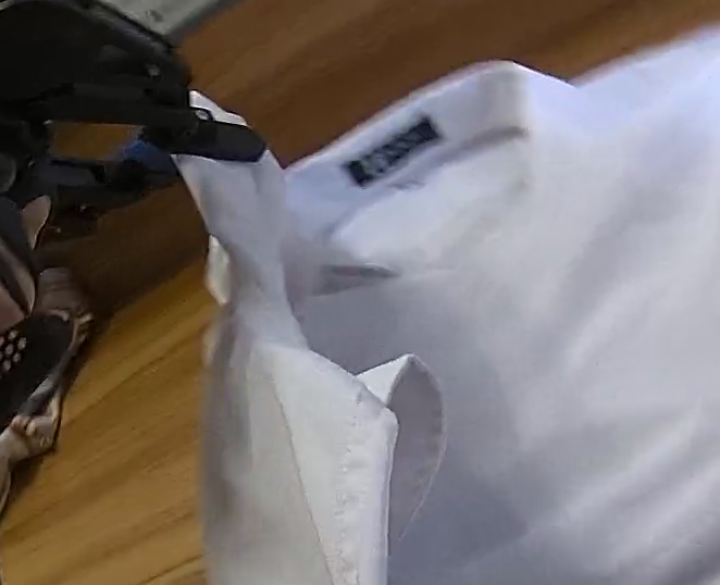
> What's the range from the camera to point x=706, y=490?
8.3 in.
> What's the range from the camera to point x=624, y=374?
10.3 in.
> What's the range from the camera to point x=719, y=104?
12.9 in.
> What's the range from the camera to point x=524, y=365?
11.2 in.
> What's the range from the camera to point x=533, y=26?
21.5 in.
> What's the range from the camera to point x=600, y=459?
9.6 in.
